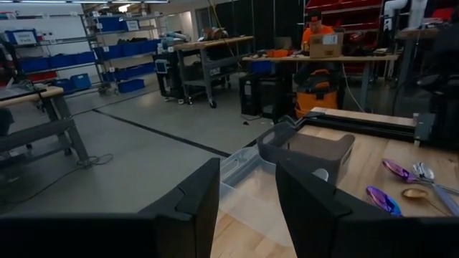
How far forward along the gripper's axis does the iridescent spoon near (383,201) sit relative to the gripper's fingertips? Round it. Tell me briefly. Something like 10 inches.
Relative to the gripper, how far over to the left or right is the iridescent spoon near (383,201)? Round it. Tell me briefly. I'd say 10 inches to the right.
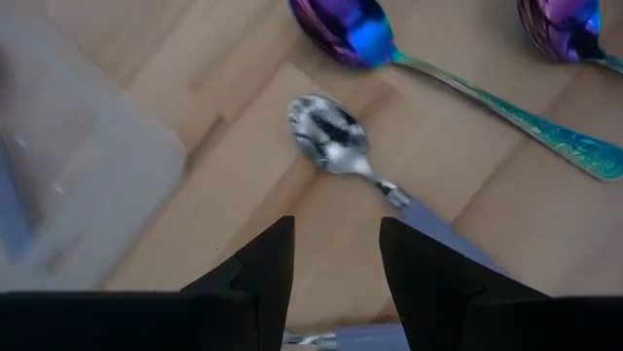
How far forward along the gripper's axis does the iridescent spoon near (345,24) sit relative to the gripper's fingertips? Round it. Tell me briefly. Something like 3 inches.
